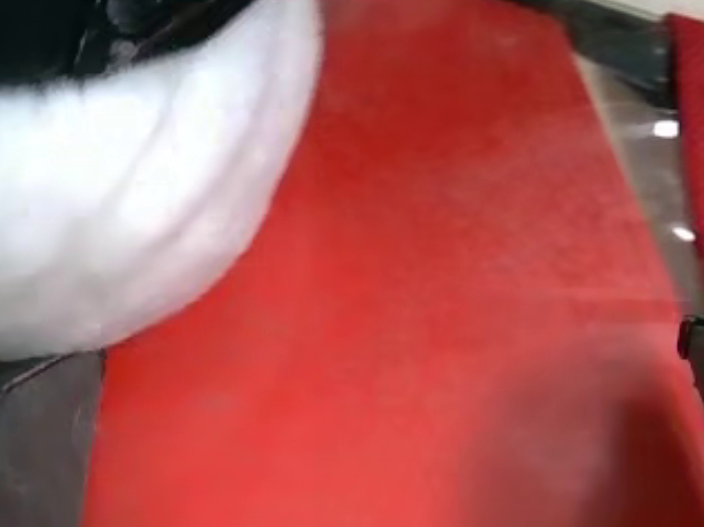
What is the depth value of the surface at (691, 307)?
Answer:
~130 mm.
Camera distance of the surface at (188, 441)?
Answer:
~107 mm.
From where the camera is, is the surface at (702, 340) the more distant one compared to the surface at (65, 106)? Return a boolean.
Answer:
True
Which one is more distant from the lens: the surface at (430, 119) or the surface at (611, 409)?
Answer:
The surface at (430, 119).
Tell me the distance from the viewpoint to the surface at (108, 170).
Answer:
~80 mm.
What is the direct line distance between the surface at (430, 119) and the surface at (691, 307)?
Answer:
~49 mm.
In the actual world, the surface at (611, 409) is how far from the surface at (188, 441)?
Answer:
~55 mm.
